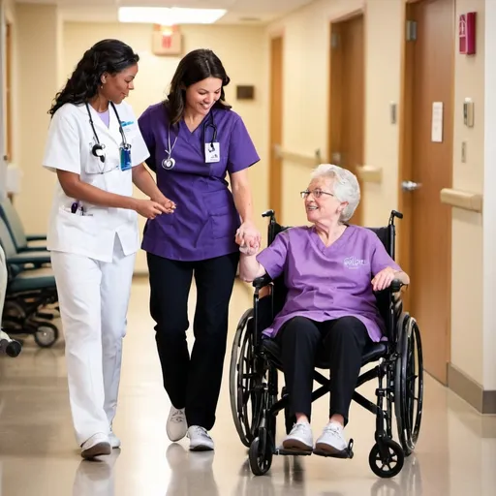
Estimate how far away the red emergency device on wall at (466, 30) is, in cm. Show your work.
Opposite edges: (467, 12), (467, 54)
True size ≈ 18.7 cm
Apparent size = 54 - 12 = 42 px
Focal length ≈ 1700 px
Depth = focal length · true size / apparent size = 1700 · 18.7 / 42 = 756.9 cm
